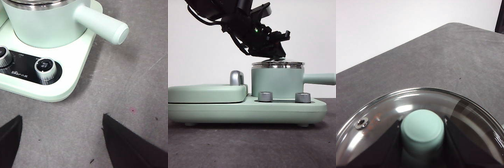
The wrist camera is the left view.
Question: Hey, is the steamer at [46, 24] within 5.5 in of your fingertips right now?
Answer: nope

